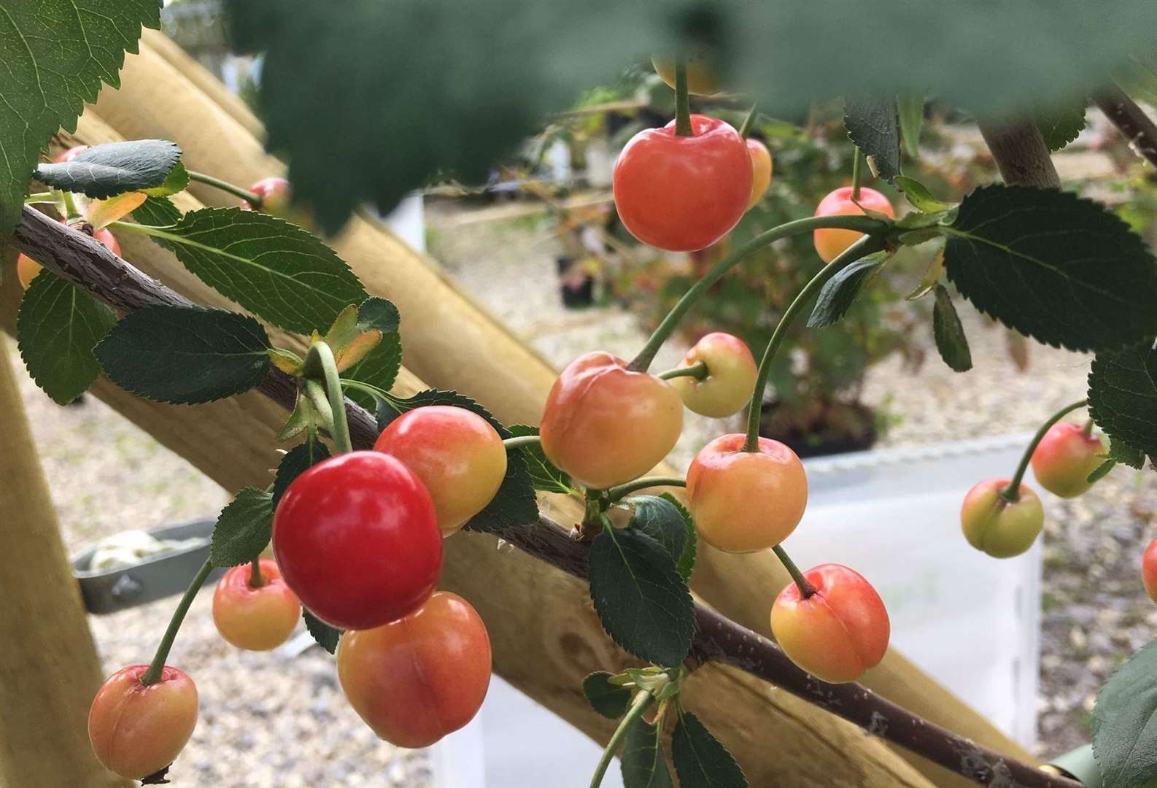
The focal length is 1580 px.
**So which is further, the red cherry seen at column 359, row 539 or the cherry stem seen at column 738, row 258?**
the cherry stem

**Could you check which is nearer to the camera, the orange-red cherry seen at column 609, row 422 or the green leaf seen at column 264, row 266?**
the orange-red cherry

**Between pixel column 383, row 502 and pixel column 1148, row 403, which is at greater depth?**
pixel column 1148, row 403

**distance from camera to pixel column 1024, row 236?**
~21.8 centimeters

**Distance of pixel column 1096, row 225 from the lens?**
~21.1 centimeters

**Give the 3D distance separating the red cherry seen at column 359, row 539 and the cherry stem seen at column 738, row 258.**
~7.6 centimeters

